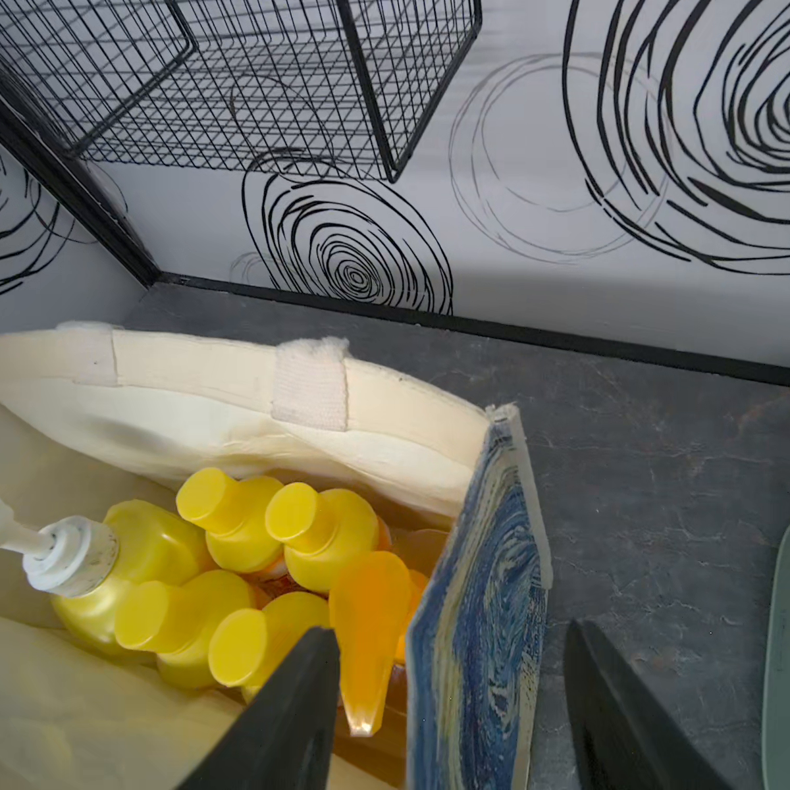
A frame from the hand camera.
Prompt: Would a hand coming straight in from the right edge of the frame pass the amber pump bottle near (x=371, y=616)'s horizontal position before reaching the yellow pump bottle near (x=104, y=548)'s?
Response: yes

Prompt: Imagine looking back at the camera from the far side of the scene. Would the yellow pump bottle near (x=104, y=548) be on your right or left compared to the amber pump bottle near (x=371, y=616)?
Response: right

